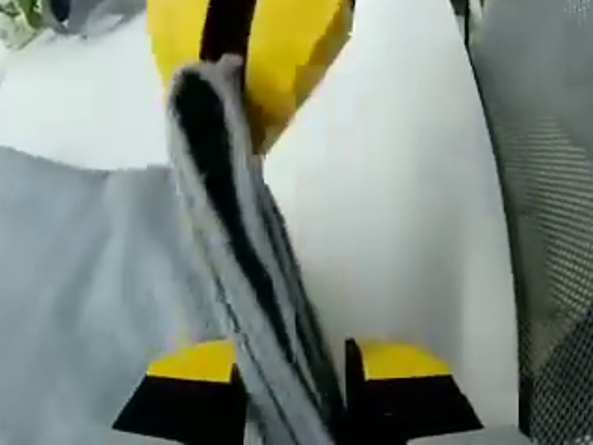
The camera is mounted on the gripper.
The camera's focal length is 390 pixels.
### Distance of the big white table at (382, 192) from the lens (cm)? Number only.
19.9

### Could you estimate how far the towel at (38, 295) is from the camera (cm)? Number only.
19.2

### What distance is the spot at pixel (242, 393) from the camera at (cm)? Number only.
9.3

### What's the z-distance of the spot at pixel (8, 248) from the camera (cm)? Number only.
22.1

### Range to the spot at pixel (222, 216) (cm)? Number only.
8.1

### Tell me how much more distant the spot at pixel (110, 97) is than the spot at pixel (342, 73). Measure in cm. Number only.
4.7

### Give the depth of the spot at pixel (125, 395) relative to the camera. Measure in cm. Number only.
15.1

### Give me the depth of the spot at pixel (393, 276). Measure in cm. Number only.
16.9

